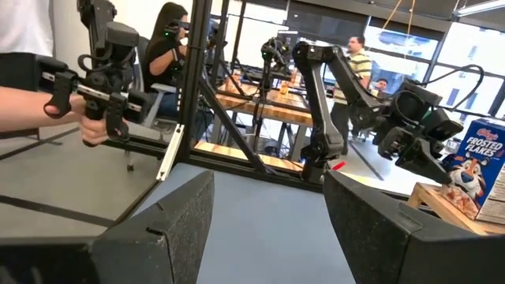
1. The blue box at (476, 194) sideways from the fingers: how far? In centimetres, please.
27.9 to the right
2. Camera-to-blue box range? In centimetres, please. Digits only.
32.5
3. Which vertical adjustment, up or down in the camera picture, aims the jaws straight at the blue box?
down
